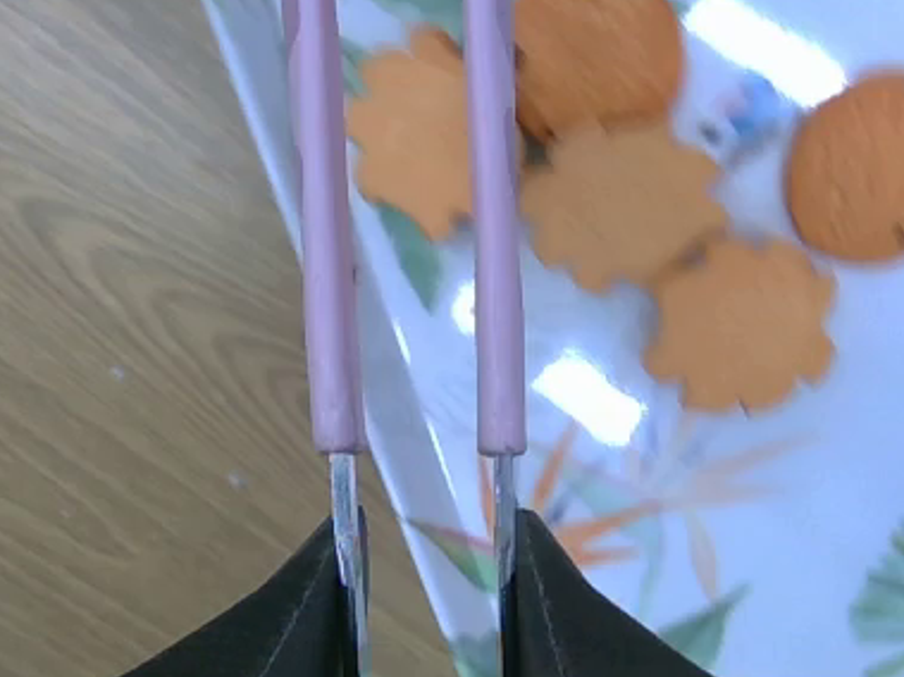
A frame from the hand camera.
If the scallop-edged orange cookie @ (x=740, y=337) were pushed to the right in the image, would it end up nearer the photo's centre?
Answer:
no
Reading the photo right to left like a line of Arabic text, do you come to the scallop-edged orange cookie @ (x=740, y=337) before or after the photo's centre?
Answer:
before
